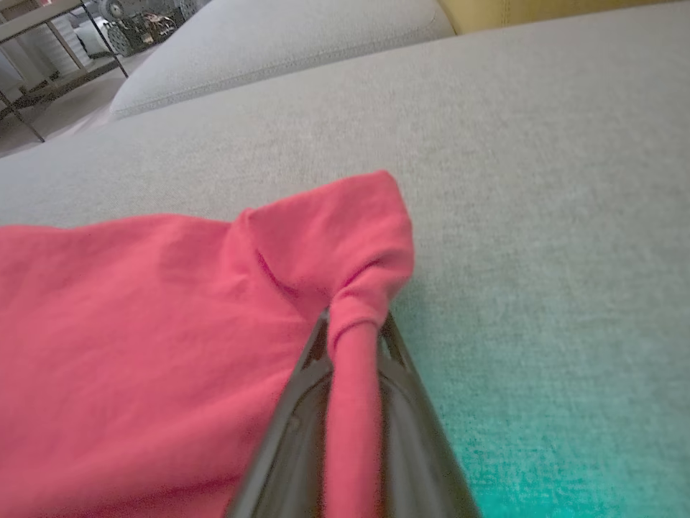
[request] What distance separates pixel (548, 375) from the camera?
[reply] 93 millimeters
[request] What distance separates pixel (213, 191) from the camera?
[reply] 190 millimeters
[request] What distance separates pixel (560, 380) from the camera?
[reply] 92 millimeters
[request] What distance separates pixel (181, 92) from the camera?
[reply] 529 millimeters
